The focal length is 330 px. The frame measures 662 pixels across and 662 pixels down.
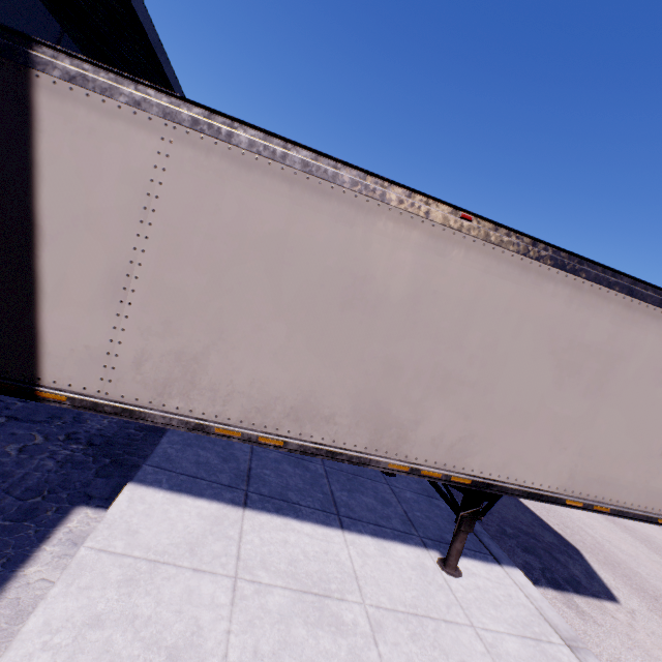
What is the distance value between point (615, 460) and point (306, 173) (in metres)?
4.99

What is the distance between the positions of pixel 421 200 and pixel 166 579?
13.2ft

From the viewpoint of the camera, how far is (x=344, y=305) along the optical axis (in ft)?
10.8

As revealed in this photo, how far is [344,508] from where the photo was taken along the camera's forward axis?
4.58m

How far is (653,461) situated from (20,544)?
705 cm

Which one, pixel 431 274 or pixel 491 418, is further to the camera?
pixel 491 418

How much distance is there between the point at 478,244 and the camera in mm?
3451

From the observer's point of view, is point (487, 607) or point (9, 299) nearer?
point (9, 299)

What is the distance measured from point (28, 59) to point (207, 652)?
456 cm

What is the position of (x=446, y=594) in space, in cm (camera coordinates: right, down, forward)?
(129, 294, 370)

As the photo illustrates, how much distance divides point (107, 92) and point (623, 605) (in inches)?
384

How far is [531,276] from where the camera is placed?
361 cm

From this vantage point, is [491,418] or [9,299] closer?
[9,299]

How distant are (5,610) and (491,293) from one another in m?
4.95

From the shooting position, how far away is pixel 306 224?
10.2 ft

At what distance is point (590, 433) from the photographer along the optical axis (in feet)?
13.2

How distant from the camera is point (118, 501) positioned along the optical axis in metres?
3.17

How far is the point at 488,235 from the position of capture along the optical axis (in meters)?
3.45

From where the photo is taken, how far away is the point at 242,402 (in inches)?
127

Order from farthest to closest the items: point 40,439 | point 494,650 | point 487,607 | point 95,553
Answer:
point 40,439, point 487,607, point 494,650, point 95,553

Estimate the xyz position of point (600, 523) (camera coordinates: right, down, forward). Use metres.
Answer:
(7.68, 5.50, 9.43)

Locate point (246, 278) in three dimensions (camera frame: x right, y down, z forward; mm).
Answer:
(-785, -486, 3082)

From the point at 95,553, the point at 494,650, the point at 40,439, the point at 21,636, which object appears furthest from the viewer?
the point at 40,439
